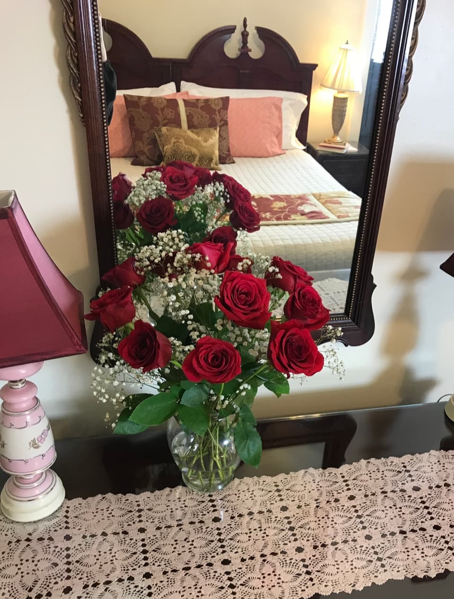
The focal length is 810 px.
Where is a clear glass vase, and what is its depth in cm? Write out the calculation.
Location: (205, 454)
Edge pixels: (170, 419), (231, 481)
Size in the image = √((231 − 170)² + (481 − 419)²) = 87 px
True size ≈ 16.0 cm
Distance = focal length × true size ÷ size in the image = 810 × 16.0 ÷ 87 = 149.0 cm
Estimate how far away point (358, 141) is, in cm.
151.5
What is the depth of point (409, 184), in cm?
161.6
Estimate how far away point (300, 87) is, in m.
1.460
